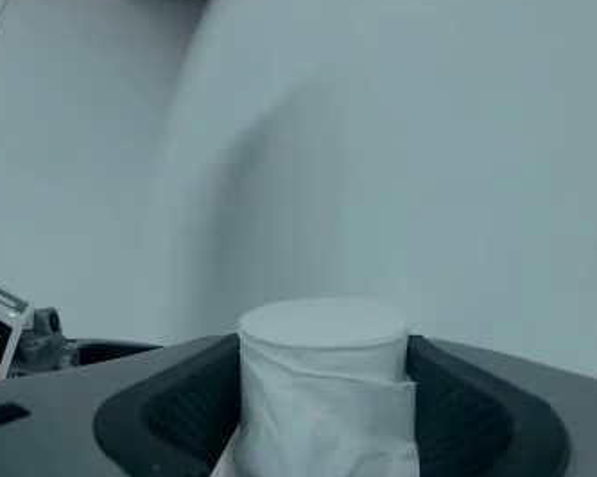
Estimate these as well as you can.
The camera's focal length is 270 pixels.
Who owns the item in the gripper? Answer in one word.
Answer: Unknown
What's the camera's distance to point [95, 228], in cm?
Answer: 85.5 centimetres
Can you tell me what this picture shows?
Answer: A white, wrinkled cylindrical item sits between two dark gripper pads, with a plain pale surface behind it and part of some equipment at the left edge.
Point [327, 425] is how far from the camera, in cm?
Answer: 7.1 centimetres
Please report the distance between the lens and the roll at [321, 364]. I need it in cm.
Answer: 7.4 centimetres
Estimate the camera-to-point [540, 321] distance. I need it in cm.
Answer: 7.6 centimetres
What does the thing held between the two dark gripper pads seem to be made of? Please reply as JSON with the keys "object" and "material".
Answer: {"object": "white cylindrical roll", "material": "paper or a thin paper-like tissue"}
